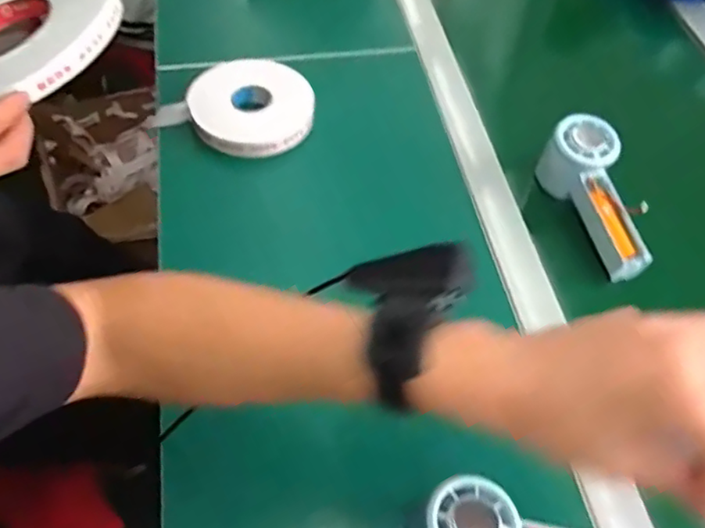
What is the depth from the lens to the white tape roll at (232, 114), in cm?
63.6
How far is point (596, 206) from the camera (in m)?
0.525
